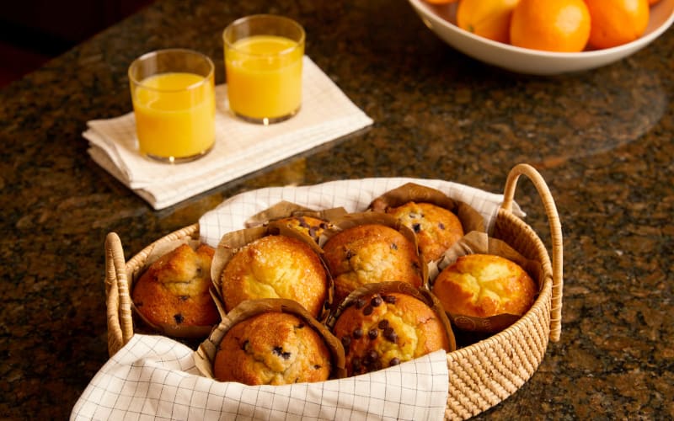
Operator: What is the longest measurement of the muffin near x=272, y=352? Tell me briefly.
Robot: My estimate is 68 mm.
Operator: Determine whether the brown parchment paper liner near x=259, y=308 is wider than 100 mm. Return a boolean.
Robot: False
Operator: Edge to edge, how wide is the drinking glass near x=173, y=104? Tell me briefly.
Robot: About 66 mm.
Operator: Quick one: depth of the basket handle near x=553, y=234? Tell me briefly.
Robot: 795 mm.
